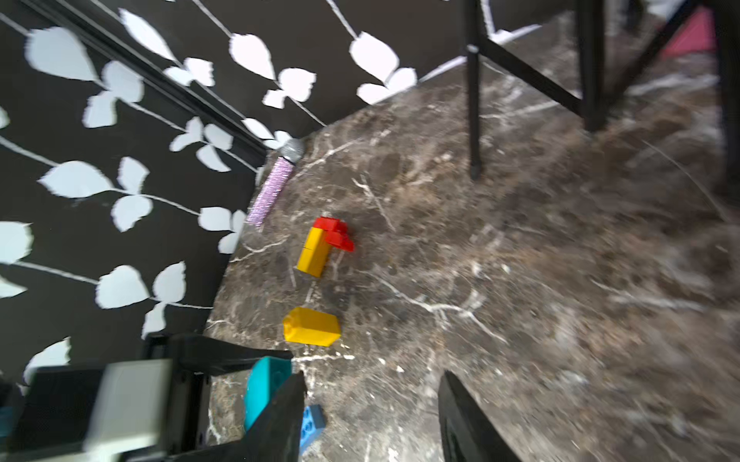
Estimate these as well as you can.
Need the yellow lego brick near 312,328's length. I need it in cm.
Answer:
8.5 centimetres.
